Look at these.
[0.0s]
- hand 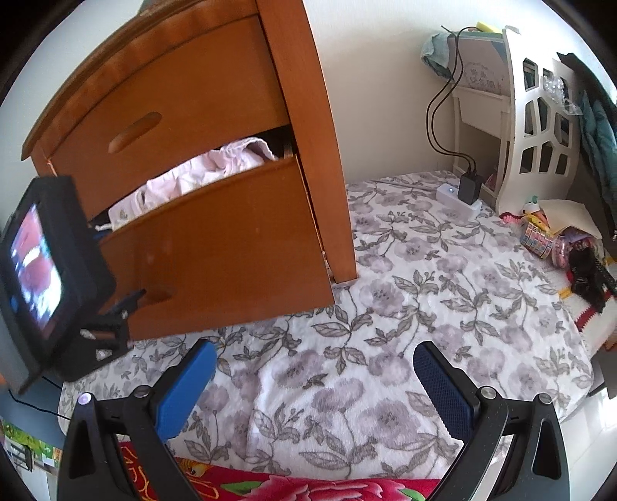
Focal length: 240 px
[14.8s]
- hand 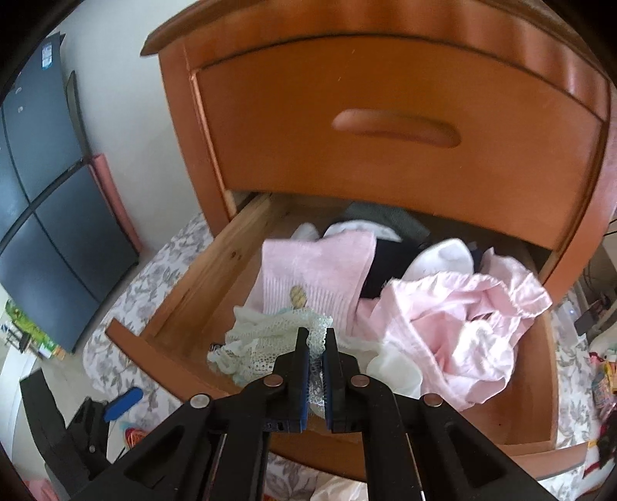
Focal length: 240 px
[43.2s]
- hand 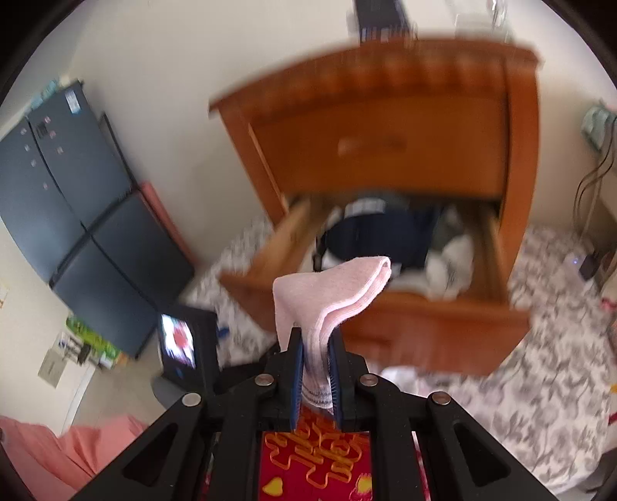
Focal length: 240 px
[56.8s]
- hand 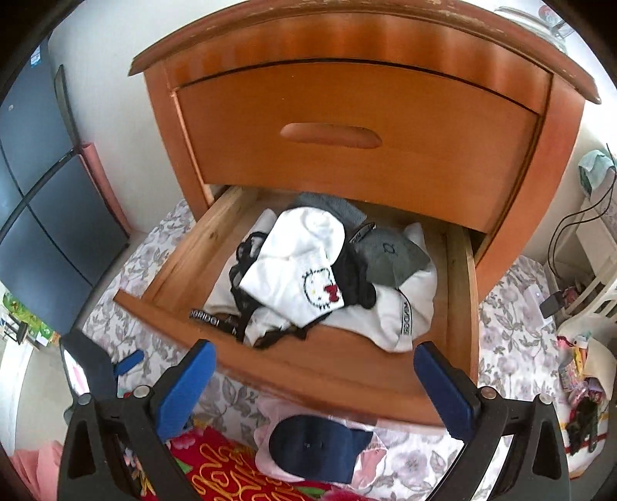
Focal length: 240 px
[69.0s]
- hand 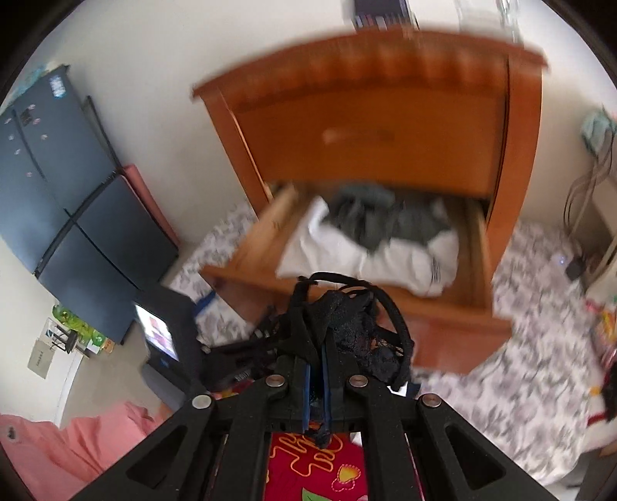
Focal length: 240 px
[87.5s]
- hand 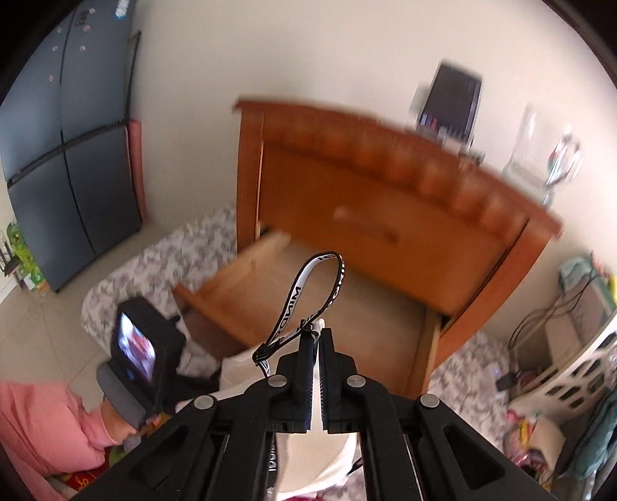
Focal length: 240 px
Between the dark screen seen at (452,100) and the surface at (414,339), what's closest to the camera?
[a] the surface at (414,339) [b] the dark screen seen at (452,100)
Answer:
[b]
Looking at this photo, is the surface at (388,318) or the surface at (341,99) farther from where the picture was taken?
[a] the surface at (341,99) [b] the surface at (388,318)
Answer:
[a]
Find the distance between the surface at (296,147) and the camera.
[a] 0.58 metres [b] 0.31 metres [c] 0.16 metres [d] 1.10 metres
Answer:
[b]
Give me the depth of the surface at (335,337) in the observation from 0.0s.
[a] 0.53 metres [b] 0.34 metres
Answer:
[b]
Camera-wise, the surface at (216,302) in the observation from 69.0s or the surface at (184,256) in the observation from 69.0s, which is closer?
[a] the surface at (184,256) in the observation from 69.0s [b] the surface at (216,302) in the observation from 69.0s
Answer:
[b]
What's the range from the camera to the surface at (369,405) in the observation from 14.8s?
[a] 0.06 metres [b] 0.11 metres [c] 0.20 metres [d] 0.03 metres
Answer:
[a]
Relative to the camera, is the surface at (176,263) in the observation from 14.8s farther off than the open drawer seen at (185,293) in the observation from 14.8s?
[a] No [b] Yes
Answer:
[b]
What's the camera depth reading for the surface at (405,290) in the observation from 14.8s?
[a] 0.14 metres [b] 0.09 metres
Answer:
[a]
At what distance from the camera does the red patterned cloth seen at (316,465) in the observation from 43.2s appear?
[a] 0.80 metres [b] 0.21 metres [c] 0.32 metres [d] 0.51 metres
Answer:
[b]
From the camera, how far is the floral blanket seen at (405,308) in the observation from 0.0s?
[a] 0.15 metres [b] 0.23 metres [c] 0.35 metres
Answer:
[c]
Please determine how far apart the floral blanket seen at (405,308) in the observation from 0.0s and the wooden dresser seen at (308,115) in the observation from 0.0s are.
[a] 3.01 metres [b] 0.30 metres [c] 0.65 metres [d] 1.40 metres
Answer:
[b]
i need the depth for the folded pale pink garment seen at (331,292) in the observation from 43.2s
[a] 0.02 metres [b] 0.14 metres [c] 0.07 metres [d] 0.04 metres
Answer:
[b]
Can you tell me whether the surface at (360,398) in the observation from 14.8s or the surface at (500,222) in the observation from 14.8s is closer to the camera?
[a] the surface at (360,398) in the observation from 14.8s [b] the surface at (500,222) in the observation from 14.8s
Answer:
[a]
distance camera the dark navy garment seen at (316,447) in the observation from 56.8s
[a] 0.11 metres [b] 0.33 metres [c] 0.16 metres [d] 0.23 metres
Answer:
[d]
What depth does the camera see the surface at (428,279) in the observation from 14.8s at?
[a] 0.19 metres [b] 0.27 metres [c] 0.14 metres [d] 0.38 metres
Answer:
[c]
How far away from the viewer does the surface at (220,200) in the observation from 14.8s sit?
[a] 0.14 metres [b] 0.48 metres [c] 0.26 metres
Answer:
[c]
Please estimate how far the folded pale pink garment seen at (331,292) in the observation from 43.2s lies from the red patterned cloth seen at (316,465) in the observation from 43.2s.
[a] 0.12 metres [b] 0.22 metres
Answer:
[b]
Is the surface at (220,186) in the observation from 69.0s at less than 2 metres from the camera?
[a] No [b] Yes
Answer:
[b]
